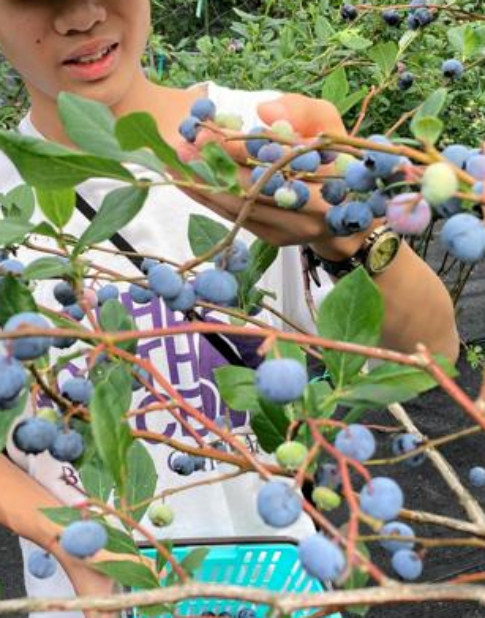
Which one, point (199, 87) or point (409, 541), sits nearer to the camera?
point (409, 541)

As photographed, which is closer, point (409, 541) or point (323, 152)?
point (409, 541)

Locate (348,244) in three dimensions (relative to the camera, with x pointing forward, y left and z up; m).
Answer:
(0.81, -0.10, 0.06)

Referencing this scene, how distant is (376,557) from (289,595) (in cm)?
215

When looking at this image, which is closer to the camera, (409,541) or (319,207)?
(409,541)

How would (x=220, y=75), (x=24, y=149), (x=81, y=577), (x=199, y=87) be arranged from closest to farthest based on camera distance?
(x=24, y=149)
(x=81, y=577)
(x=199, y=87)
(x=220, y=75)

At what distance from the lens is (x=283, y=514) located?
49 cm

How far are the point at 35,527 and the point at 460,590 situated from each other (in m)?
0.78

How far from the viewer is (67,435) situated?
23.0 inches

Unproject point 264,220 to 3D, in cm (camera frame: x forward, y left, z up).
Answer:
(68, -2, 7)

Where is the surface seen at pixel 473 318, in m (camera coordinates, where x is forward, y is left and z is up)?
(3.86, -1.01, -0.04)

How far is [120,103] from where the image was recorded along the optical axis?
109 cm

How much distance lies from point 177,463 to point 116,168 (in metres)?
0.45

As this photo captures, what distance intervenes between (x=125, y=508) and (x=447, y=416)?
2.81m

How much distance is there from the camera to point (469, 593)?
36cm

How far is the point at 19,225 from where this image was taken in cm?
57

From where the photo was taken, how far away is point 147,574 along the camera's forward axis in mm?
729

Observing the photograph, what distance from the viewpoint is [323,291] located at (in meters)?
1.24

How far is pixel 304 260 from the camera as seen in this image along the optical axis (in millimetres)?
1145

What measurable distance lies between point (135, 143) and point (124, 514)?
266 mm

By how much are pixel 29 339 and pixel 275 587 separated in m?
0.99

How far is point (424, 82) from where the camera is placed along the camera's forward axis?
228 centimetres

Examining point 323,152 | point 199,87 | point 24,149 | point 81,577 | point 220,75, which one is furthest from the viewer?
point 220,75
